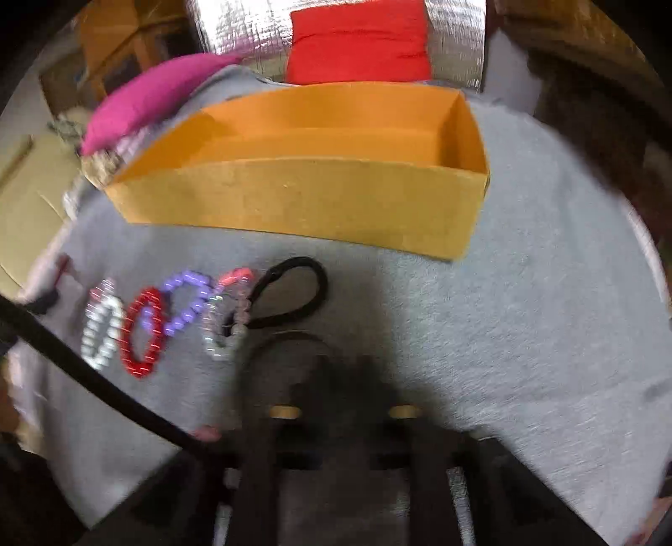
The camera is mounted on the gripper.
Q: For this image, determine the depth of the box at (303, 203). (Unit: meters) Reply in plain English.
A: The camera is separated from the box at (303, 203) by 0.139 m.
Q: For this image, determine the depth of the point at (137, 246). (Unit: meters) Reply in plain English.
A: The camera is separated from the point at (137, 246) by 0.199 m.
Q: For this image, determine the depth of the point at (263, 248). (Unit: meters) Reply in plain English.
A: The camera is separated from the point at (263, 248) by 0.163 m.
